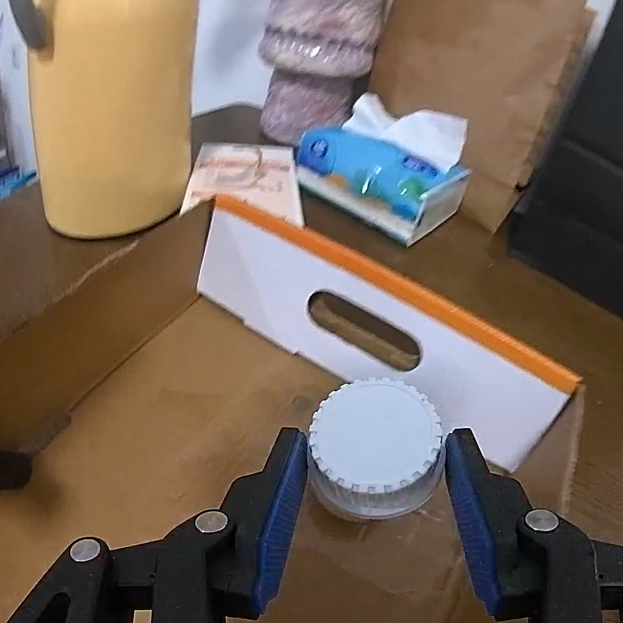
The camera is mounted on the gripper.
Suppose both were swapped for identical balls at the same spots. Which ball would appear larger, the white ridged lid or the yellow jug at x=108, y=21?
the white ridged lid
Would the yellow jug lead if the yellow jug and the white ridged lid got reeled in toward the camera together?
no
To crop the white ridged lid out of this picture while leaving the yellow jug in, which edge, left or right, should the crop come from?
right
